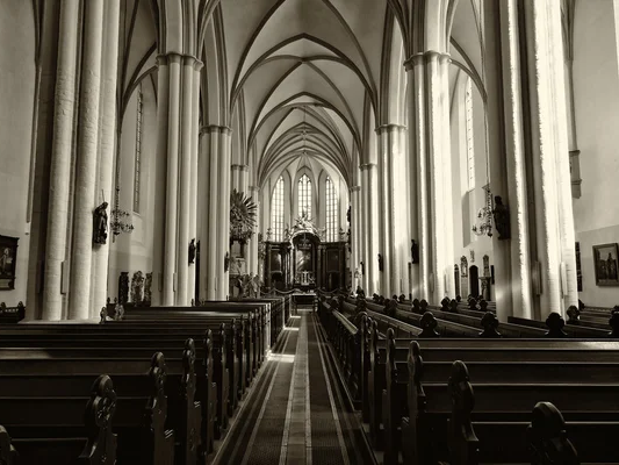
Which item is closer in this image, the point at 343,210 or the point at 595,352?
the point at 595,352

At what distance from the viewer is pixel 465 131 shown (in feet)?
67.3

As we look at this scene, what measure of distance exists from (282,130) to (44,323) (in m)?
27.8

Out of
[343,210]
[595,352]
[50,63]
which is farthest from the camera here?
[343,210]

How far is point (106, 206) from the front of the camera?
716cm

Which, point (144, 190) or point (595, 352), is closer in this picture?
point (595, 352)

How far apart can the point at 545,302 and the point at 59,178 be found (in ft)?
23.0

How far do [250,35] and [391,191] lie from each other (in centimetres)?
817

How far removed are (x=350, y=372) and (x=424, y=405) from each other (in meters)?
4.67

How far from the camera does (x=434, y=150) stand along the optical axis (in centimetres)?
1267

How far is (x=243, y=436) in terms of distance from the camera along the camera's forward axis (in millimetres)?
4917

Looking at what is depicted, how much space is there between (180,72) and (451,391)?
12.0m

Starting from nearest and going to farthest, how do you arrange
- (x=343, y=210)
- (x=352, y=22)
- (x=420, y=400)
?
(x=420, y=400)
(x=352, y=22)
(x=343, y=210)

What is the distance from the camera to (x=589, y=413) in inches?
91.1

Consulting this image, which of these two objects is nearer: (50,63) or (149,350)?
(149,350)

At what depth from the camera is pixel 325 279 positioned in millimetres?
39052

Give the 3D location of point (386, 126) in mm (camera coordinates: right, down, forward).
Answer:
(2844, -3946, 18195)

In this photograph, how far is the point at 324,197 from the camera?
4308 centimetres

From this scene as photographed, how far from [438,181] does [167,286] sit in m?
7.25

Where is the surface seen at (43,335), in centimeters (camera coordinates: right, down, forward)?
(-258, 100, 470)

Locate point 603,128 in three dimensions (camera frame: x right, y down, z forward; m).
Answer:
(7.28, -2.58, 12.22)

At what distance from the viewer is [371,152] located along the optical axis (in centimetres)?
2456

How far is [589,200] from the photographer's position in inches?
500
